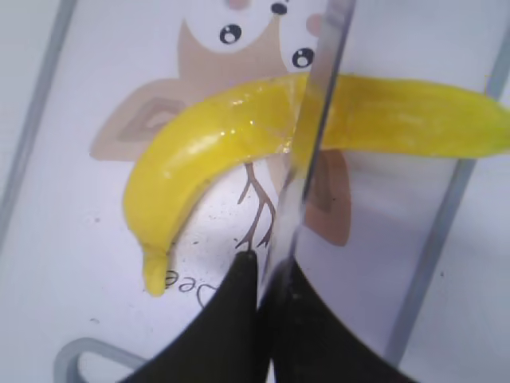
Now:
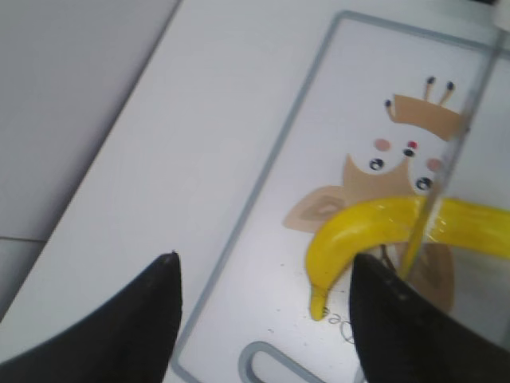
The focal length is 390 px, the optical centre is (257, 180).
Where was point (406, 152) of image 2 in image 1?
[274, 7]
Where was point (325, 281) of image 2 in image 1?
[162, 235]
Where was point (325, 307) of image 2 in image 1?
[171, 271]
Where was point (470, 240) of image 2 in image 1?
[374, 138]
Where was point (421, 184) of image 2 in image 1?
[299, 59]
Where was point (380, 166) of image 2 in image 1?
[236, 36]
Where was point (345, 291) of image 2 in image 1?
[199, 243]
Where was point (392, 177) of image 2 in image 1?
[255, 52]
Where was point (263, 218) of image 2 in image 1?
[56, 146]
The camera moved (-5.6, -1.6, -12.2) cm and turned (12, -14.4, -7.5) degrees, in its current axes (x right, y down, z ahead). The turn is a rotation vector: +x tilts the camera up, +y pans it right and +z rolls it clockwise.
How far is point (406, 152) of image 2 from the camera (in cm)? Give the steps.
In image 1: (274, 7)
Lens distortion: small
With the camera's turn undone = (274, 7) rotated by (-12, 14.4, 7.5) degrees = (388, 102)
Shift in y = 102 − 152 = -50 px
Pixels from centre = 102 − 180 = -78 px
Depth = (focal length × move down − pixels from centre × move ahead) / shift = (390 × (-1.6) − (-78) × (-12.2)) / (-50) = (-624 − 951.6) / (-50) = -1575.6 / (-50) = 31.5 cm
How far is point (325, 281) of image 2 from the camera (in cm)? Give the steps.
In image 1: (162, 235)
Lens distortion: small
With the camera's turn undone = (162, 235) rotated by (-12, 14.4, 7.5) degrees = (248, 312)
Shift in x = 248 − 325 = -77 px
Pixels from centre = 248 − 257 = -9 px
Depth = (focal length × move right − pixels from centre × move ahead) / shift = (390 × (-5.6) − (-9) × (-12.2)) / (-77) = (-2184 − 109.8) / (-77) = -2293.8 / (-77) = 29.8 cm
